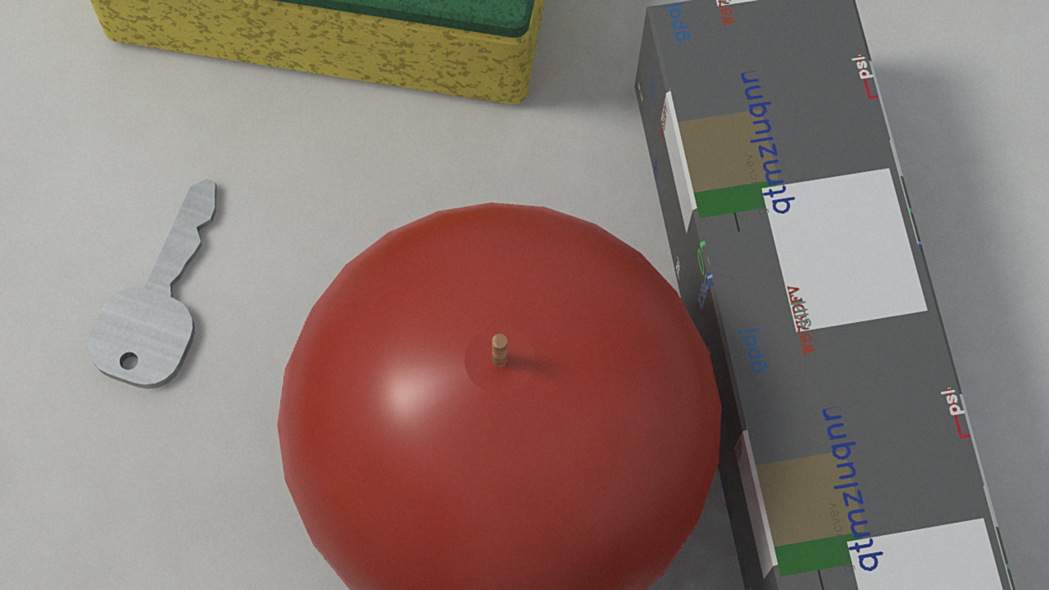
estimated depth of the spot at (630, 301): 31 cm
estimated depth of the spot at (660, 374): 31 cm
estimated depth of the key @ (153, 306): 38 cm
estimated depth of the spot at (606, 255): 32 cm
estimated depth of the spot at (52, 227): 39 cm
